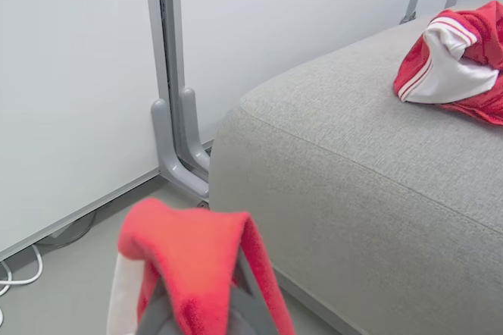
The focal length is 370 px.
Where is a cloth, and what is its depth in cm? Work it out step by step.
Pixel: (473, 53)
Opposite edges: (463, 112), (492, 1)
Span in pixels = √((492 - 463)² + (112 - 1)²) = 115 px
Physical span ≈ 12.4 cm
Depth = focal length × physical span / span in pixels = 370 × 12.4 / 115 = 39.9 cm
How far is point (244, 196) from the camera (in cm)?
56.2
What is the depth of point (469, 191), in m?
0.362
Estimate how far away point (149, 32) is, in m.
0.684
